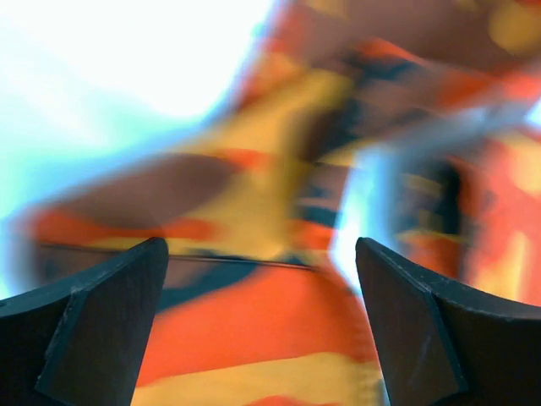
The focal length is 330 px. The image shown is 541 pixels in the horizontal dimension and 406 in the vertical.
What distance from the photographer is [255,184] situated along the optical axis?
0.176 m

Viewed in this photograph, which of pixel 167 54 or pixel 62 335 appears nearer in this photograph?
pixel 62 335

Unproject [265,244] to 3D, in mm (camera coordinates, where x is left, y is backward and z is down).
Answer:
(4, -187, 20)

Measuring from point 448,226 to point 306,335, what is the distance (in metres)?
0.115

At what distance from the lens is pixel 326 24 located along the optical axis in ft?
0.527

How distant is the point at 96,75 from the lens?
141mm

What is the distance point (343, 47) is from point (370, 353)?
17.9 centimetres

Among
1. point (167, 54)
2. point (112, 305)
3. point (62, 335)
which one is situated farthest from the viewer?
point (167, 54)

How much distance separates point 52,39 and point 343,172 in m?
0.150

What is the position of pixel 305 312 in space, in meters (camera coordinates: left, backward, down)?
(-0.020, -0.200, 0.063)

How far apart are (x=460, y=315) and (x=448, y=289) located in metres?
0.020

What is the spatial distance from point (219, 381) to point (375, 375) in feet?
0.325

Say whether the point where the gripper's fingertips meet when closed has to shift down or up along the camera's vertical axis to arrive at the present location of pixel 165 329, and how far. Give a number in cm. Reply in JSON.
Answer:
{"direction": "down", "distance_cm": 4.8}

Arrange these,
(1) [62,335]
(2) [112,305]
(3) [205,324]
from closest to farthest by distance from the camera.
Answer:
(1) [62,335] → (2) [112,305] → (3) [205,324]

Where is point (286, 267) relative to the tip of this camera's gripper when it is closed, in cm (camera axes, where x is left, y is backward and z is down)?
(-1.4, -4.4, 1.9)

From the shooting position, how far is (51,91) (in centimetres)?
13.9

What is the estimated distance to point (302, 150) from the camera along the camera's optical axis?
180mm

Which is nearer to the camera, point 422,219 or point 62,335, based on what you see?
point 62,335

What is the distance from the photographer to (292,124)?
17.3cm

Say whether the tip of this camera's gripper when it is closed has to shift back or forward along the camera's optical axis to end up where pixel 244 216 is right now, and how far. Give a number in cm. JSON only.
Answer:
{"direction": "forward", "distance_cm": 3.0}

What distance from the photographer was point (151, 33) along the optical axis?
0.142m

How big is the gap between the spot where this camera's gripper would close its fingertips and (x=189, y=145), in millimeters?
59

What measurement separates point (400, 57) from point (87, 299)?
0.182 metres

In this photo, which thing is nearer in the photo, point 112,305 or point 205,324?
point 112,305

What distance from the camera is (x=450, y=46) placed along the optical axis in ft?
0.602

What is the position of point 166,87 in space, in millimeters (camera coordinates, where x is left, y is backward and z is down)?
(49, -152, -56)

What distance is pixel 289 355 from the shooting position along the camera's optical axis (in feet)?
0.645
